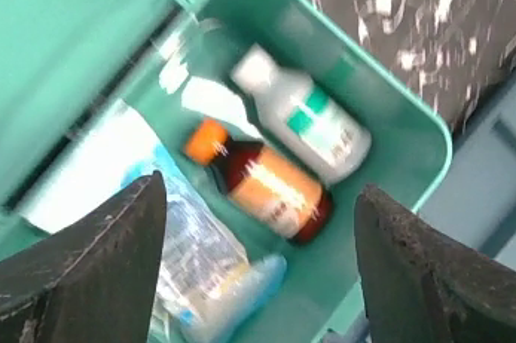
How far must the arm move sideways so the gripper is aligned with the orange cap near [210, 135]? (Unit: millimetres)
Probably 34 millimetres left.
How far must the arm move sideways so the gripper is aligned with the white bottle near [310, 123]? (Unit: millimetres)
Probably 30 millimetres right.
Tell me the distance from the viewpoint to the white bottle near [310, 123]. (Unit: millimetres)
It's about 374 millimetres away.
How far does the TCP still need to travel forward to reach the level of the orange cap near [210, 135]? (Unit: millimetres)
Around 149 millimetres forward.
